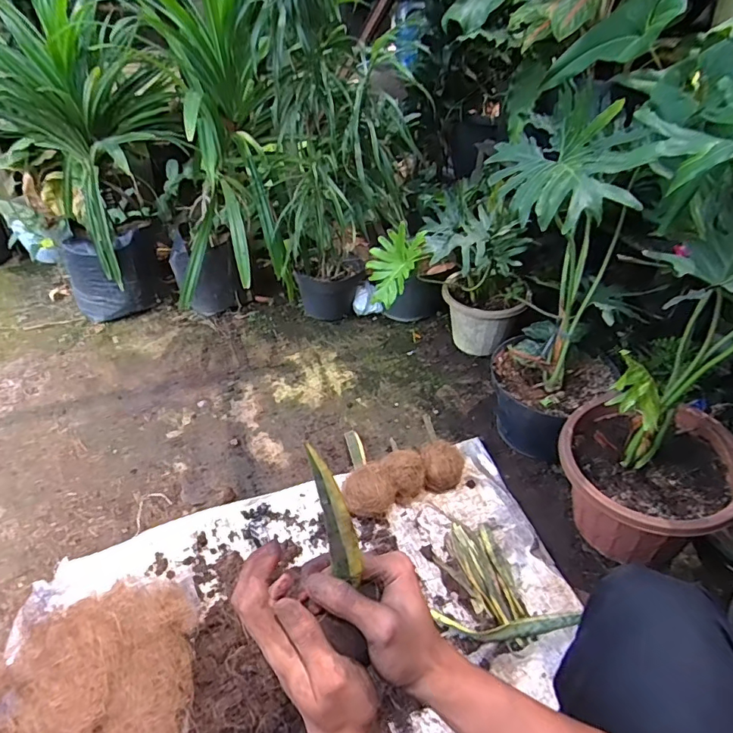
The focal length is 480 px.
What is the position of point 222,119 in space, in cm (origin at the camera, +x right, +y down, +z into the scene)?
(-38.5, -65.9, 128.6)

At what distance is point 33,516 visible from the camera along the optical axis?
992mm

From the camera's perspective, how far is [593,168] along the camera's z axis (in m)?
0.755

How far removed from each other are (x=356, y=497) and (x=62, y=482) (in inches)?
25.73

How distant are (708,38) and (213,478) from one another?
4.416 ft

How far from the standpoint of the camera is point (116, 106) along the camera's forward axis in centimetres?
132.1

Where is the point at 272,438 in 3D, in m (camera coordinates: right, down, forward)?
(-0.225, 0.174, 1.161)

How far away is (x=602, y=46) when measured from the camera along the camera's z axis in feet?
3.134

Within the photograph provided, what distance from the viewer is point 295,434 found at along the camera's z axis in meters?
1.171

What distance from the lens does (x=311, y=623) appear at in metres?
0.315

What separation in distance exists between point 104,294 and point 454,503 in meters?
1.167

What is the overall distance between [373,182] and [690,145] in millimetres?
827

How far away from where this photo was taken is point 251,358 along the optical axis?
4.548ft

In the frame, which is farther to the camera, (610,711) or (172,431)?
(172,431)

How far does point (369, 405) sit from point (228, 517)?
446mm

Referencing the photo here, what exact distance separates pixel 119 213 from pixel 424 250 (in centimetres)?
109.2

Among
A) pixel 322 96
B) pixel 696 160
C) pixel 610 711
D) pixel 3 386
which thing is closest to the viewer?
pixel 610 711

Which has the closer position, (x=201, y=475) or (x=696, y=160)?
(x=696, y=160)

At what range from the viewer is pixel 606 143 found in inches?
37.79

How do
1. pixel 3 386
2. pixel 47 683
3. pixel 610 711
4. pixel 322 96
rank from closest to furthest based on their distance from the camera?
pixel 610 711
pixel 47 683
pixel 322 96
pixel 3 386

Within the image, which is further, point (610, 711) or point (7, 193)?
point (7, 193)

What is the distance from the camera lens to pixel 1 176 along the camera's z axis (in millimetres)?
1596

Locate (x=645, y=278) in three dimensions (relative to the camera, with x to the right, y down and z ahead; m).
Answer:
(0.700, -0.221, 1.209)
